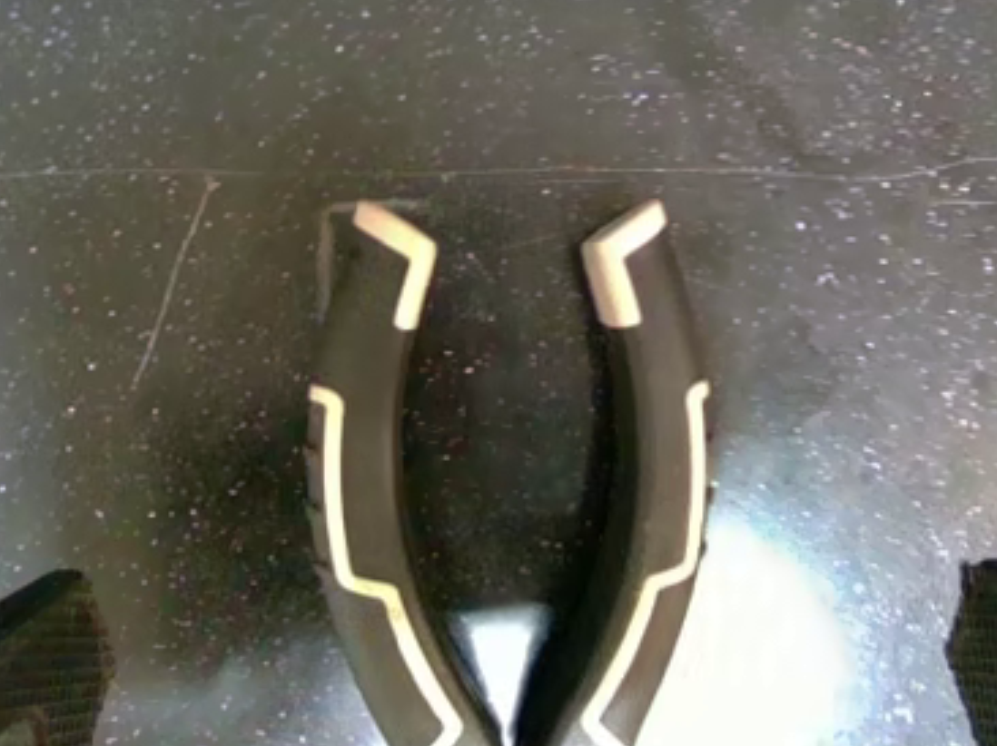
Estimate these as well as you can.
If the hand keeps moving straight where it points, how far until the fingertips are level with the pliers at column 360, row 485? 0.022 m
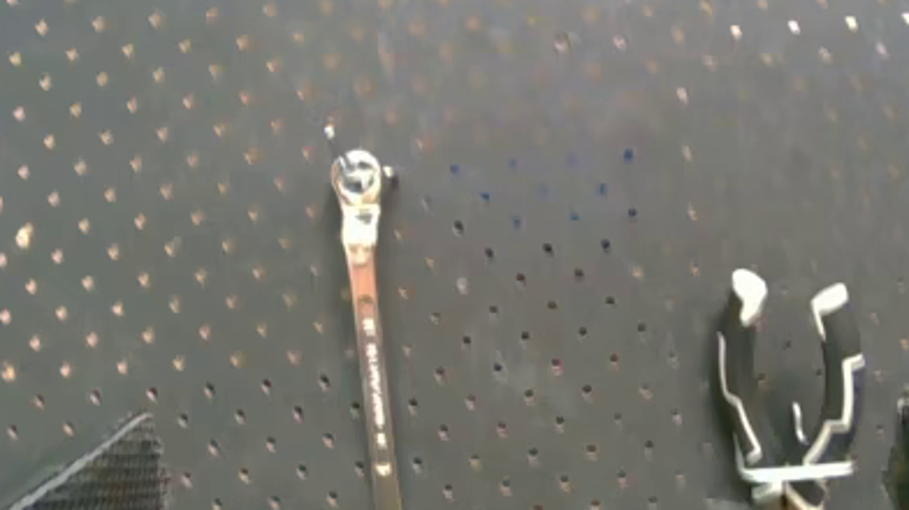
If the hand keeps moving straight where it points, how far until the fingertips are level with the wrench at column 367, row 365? 0.183 m
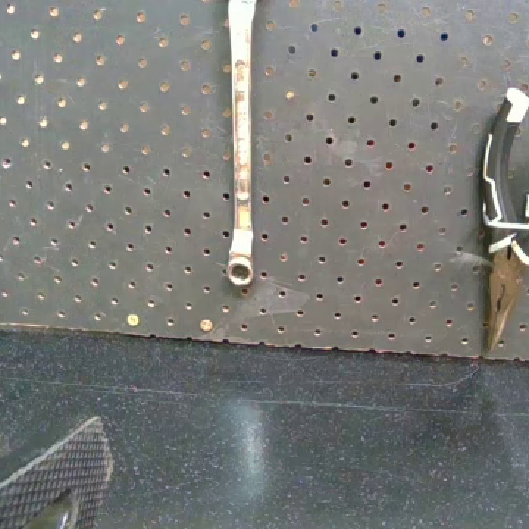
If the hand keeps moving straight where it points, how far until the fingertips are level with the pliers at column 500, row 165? 0.224 m
